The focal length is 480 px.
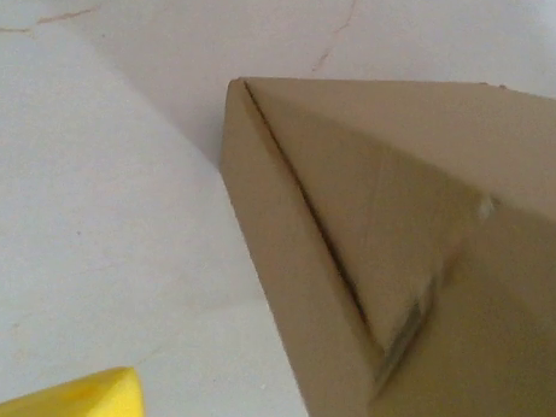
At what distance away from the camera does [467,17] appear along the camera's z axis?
1.025ft

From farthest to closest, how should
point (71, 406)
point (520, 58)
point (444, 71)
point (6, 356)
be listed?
1. point (520, 58)
2. point (444, 71)
3. point (6, 356)
4. point (71, 406)

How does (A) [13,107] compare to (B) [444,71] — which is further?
(B) [444,71]

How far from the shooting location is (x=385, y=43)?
28.5 centimetres

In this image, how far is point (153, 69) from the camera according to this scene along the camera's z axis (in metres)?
0.233

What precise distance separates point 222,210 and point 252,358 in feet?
0.239

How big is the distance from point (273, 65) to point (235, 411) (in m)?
0.176

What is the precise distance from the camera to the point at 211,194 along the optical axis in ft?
0.764

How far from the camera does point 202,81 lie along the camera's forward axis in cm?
24.1

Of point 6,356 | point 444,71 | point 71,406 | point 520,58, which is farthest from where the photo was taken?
point 520,58

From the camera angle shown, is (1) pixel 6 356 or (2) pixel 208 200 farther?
(2) pixel 208 200

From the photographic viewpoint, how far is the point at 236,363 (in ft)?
0.732

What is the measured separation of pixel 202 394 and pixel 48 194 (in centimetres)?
11.3

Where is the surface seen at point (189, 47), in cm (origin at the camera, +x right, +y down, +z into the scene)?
(-4.5, -8.2, 24.2)

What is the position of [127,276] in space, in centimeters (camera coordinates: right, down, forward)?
(-6.8, 3.1, 21.3)

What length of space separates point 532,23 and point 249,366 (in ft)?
0.996

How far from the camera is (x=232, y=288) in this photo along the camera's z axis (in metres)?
0.228

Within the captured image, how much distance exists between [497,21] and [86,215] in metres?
0.291

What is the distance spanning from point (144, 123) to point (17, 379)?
0.405ft

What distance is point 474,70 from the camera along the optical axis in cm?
30.7

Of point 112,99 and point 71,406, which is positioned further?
point 112,99

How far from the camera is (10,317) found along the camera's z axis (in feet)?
0.638

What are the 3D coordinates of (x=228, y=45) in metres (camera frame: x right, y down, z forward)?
(-0.026, -0.086, 0.249)
